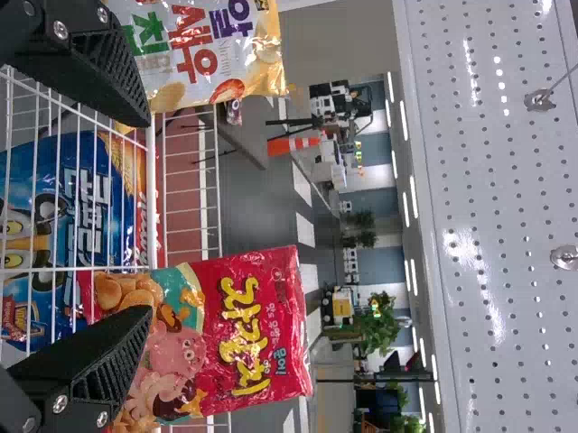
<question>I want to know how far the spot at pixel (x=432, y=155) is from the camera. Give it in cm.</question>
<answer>Roughly 39.8 centimeters</answer>
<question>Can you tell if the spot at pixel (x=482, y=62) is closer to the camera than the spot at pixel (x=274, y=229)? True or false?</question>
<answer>True</answer>
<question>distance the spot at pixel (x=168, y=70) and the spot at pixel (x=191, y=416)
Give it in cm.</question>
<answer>Roughly 37.9 centimeters</answer>
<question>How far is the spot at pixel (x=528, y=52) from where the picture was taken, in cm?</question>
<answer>Roughly 40.0 centimeters</answer>
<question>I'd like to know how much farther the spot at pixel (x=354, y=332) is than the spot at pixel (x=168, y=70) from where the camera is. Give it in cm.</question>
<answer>Roughly 645.3 centimeters</answer>
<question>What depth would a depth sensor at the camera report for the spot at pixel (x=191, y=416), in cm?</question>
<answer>Roughly 36.0 centimeters</answer>
